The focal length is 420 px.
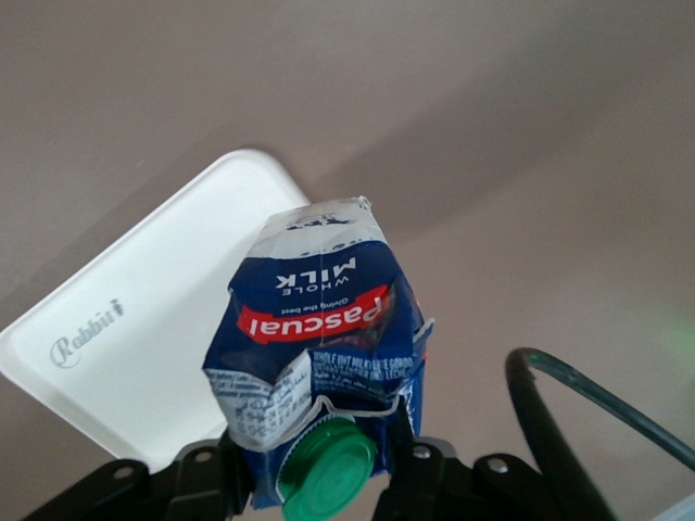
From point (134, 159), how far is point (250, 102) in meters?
0.104

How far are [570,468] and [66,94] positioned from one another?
1.261ft

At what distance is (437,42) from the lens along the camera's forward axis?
339mm

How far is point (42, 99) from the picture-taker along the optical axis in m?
0.313

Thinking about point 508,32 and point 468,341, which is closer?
point 508,32

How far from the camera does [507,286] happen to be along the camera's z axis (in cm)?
42.4

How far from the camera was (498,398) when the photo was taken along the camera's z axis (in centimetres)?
47.1

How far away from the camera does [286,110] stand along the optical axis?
1.114ft

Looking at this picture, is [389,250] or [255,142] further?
[255,142]

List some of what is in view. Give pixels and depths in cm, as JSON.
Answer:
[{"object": "carton", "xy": [321, 358], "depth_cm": 13.6}, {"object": "green round cap", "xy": [326, 469], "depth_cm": 13.4}]

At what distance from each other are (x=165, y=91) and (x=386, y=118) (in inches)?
6.92

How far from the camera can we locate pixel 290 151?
351 mm

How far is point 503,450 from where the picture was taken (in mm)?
497

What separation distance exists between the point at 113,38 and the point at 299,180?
170mm

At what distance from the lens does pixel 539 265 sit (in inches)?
16.58

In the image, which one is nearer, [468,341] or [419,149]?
[419,149]

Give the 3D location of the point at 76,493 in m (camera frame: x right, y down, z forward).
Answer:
(-0.065, 0.055, 0.098)

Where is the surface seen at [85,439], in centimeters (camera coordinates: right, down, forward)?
(-26.0, 17.4, 40.9)
